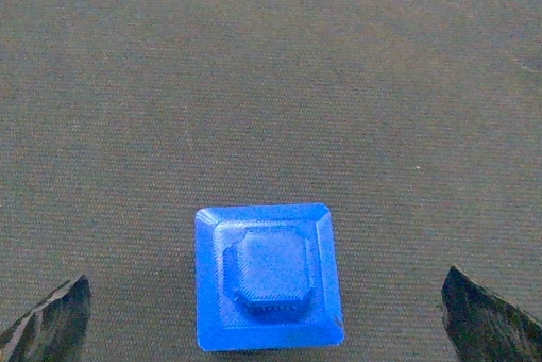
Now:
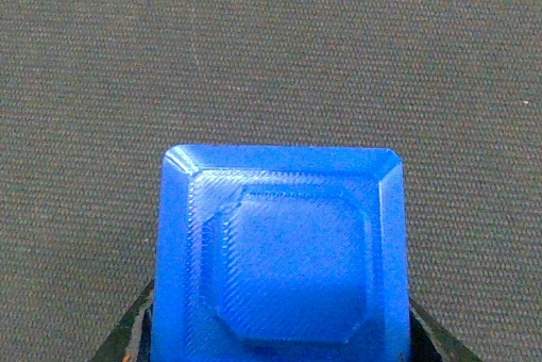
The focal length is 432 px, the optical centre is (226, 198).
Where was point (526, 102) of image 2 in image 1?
[418, 167]
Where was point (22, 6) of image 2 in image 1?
[60, 106]
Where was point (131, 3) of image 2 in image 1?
[140, 103]
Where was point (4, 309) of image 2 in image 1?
hidden
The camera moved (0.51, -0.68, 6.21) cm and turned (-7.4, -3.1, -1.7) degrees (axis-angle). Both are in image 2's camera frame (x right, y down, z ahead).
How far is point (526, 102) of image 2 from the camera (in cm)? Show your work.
Same point in image 1: (418, 167)
Lens distortion: small
With the camera's turn undone = (418, 167) rotated by (7.4, 3.1, 1.7) degrees = (452, 115)
Parallax in x = 452 − 526 = -74 px
Pixels from centre = 452 − 226 = 226 px
Depth = (focal length × move right − pixels from centre × move ahead) / parallax = (432 × 0.51 − 226 × 6.21) / (-74) = (220.32 − 1403.46) / (-74) = -1183.14 / (-74) = 16.0 cm
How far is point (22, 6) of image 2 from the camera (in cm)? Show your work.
Same point in image 1: (60, 106)
Lens distortion: small
With the camera's turn undone = (60, 106) rotated by (7.4, 3.1, 1.7) degrees = (84, 43)
Parallax in x = 84 − 22 = 62 px
Pixels from centre = 84 − 226 = -142 px
Depth = (focal length × move right − pixels from centre × move ahead) / parallax = (432 × 0.51 − (-142) × 6.21) / 62 = (220.32 − (-881.82)) / 62 = 1102.14 / 62 = 17.8 cm
